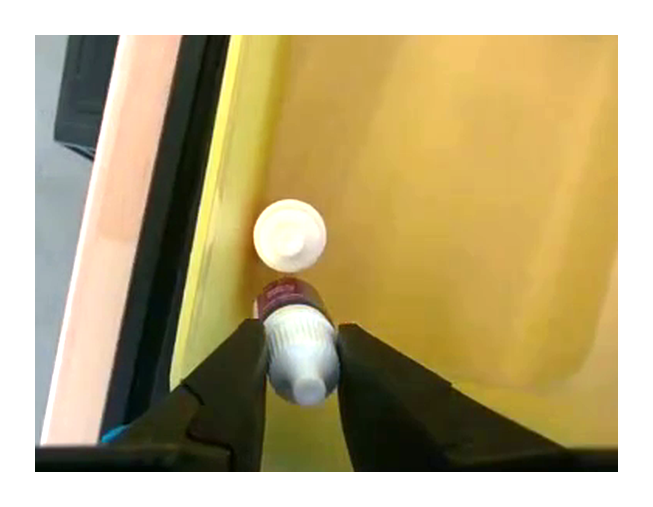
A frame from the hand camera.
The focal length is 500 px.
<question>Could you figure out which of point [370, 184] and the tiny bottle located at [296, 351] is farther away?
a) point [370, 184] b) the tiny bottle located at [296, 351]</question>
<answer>a) point [370, 184]</answer>
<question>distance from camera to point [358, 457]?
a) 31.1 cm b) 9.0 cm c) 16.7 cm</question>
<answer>b) 9.0 cm</answer>
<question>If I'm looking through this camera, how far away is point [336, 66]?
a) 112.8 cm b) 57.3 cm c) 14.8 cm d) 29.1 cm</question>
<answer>c) 14.8 cm</answer>
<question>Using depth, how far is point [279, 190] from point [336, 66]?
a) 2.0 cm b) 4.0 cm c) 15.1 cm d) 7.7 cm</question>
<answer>b) 4.0 cm</answer>
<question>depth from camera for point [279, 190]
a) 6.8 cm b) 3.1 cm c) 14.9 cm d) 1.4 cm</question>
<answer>c) 14.9 cm</answer>
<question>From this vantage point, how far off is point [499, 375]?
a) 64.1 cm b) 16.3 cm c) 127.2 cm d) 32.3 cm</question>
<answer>b) 16.3 cm</answer>
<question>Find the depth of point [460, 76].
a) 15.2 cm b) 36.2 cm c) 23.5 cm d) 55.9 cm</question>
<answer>a) 15.2 cm</answer>
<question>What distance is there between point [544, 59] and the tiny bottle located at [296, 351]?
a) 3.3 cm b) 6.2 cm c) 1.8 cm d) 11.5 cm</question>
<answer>d) 11.5 cm</answer>
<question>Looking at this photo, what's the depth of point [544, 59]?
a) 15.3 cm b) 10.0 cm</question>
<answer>a) 15.3 cm</answer>
